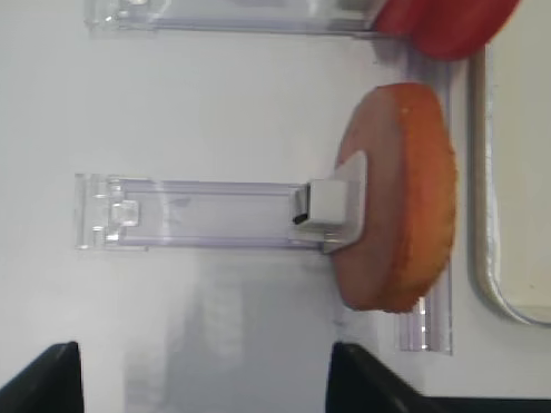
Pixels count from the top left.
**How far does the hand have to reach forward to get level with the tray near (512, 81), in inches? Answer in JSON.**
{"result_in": 7.8}

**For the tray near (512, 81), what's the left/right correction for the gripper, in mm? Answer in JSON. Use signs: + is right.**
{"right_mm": 166}

